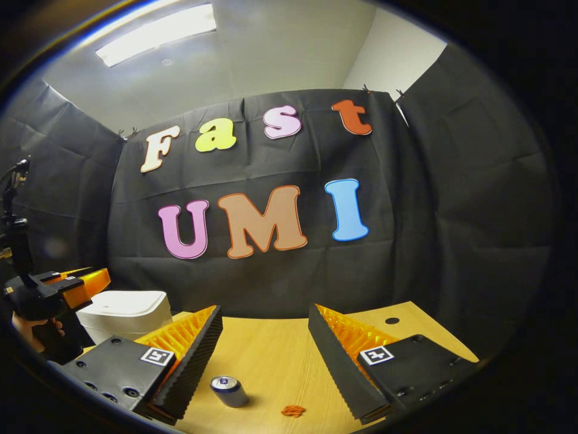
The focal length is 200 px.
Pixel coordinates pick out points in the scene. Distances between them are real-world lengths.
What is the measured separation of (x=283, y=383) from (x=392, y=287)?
725 mm

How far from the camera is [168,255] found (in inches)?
34.68

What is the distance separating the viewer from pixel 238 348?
1.702 feet

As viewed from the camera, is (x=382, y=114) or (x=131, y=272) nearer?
(x=131, y=272)

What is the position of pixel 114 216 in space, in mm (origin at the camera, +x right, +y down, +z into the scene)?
(-1122, -46, 920)

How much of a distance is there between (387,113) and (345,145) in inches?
18.72

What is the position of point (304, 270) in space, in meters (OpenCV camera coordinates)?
(0.074, 0.266, 0.855)

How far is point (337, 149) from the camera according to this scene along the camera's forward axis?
961mm

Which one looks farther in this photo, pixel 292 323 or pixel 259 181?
pixel 259 181

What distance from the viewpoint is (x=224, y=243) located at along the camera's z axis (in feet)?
2.907

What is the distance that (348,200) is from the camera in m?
0.908

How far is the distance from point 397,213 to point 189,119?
53.92 inches

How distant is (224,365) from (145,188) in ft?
3.683

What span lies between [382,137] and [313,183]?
0.545m

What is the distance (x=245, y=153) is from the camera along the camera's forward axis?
3.200 feet

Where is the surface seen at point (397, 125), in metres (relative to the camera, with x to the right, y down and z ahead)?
(0.692, -0.658, 0.978)

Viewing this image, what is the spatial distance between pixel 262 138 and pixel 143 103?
1563 millimetres

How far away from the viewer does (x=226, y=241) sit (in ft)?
2.911

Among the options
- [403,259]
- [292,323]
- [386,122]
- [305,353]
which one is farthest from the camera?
[386,122]

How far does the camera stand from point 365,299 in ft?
2.686

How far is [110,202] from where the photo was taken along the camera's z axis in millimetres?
938

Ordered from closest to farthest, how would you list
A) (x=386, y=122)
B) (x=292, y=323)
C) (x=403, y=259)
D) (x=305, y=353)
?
1. (x=305, y=353)
2. (x=292, y=323)
3. (x=403, y=259)
4. (x=386, y=122)

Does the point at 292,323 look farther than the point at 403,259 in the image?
No
